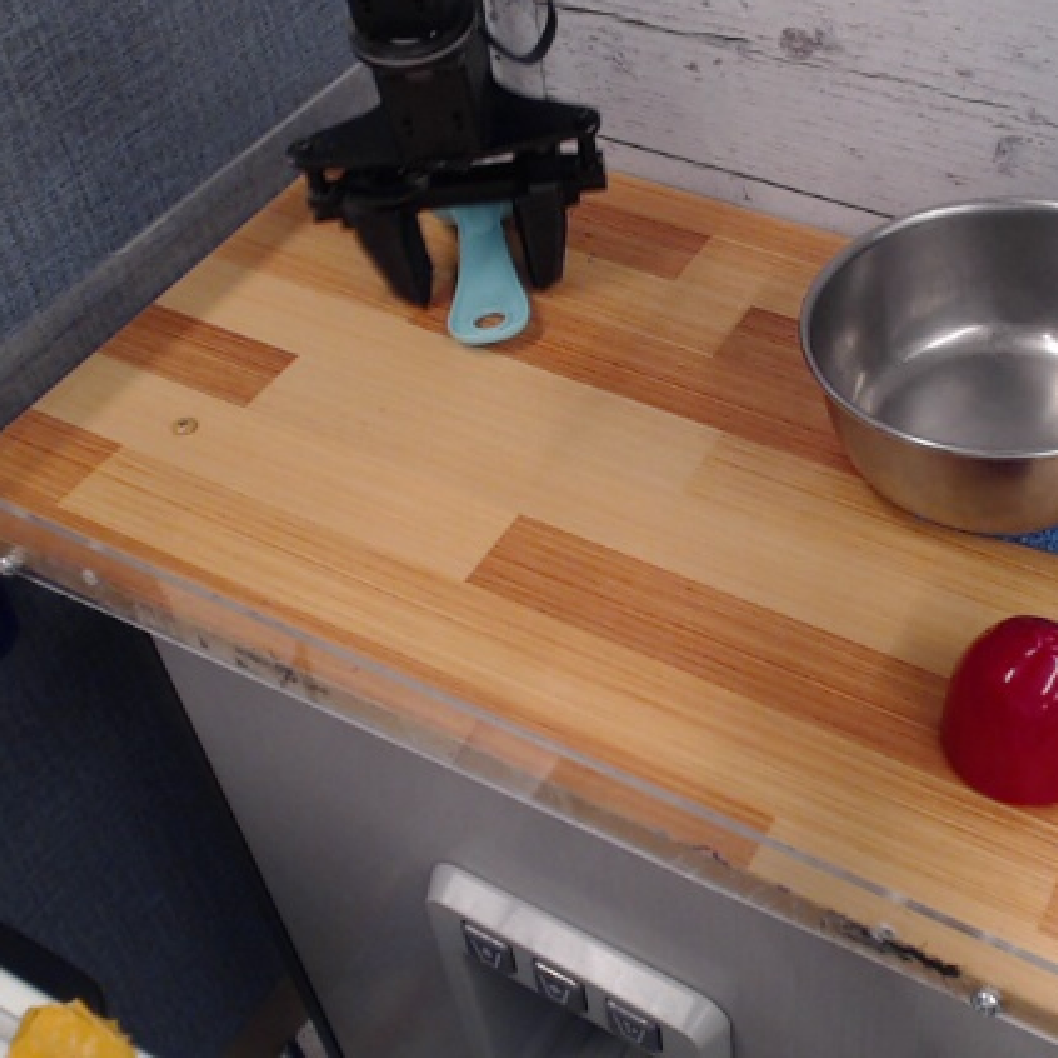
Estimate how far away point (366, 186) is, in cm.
51.1
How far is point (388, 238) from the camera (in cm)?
52.0
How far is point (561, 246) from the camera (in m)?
0.530
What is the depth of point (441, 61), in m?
0.457
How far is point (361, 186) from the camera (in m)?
0.511
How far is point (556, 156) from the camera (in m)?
0.509
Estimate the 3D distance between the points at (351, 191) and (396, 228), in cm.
2.0
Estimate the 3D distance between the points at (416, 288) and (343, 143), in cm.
6.3
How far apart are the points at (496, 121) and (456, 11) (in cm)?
4.9
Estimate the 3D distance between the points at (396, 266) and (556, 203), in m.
0.064
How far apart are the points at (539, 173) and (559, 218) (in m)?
0.017
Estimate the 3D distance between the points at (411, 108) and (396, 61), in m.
0.025
